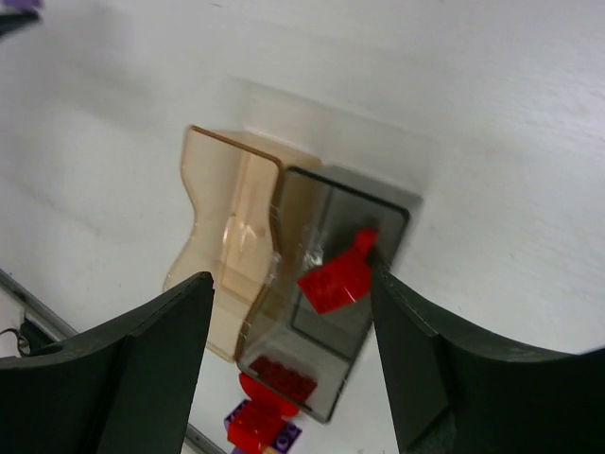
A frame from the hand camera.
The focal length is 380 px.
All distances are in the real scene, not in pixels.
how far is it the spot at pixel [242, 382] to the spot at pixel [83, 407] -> 28.4 cm
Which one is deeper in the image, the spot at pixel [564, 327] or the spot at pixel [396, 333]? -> the spot at pixel [564, 327]
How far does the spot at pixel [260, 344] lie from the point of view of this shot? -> 34.8 cm
